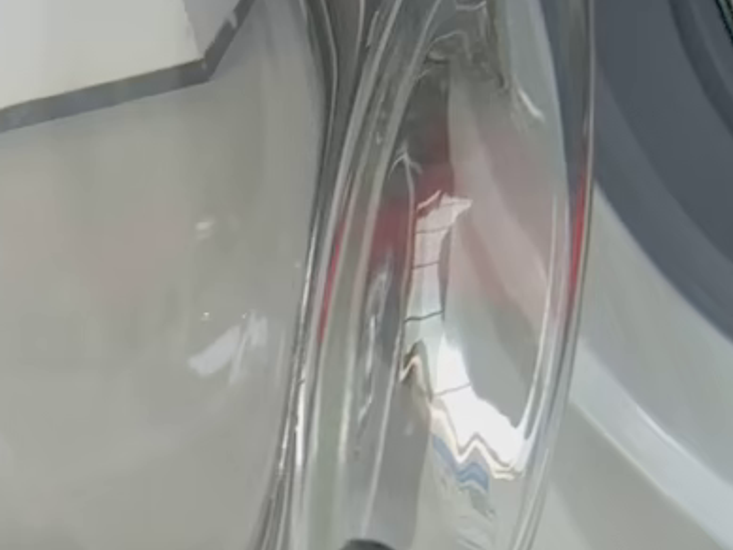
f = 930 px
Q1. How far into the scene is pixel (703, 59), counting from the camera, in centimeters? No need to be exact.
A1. 41

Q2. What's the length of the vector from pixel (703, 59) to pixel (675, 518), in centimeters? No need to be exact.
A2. 20

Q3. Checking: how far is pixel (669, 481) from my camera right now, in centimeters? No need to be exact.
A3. 45

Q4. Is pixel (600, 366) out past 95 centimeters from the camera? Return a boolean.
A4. False

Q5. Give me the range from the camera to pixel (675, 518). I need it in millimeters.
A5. 457

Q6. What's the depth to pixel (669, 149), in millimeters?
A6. 394

